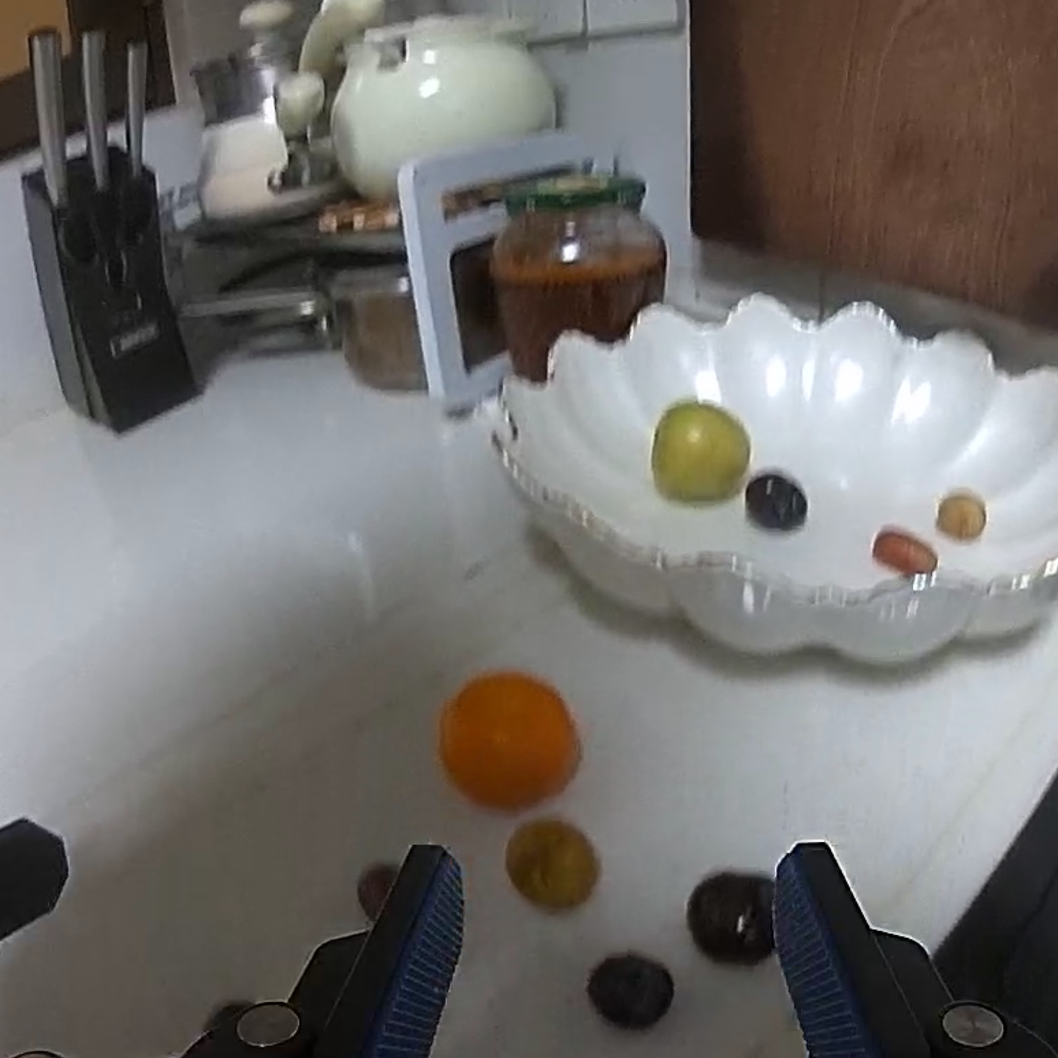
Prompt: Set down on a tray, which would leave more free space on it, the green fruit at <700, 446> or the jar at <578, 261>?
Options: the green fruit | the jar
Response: the green fruit

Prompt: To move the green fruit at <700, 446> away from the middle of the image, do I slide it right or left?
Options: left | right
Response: right

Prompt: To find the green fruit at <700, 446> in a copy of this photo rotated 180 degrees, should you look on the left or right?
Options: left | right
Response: left

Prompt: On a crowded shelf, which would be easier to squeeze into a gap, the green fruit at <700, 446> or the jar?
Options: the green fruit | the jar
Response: the green fruit

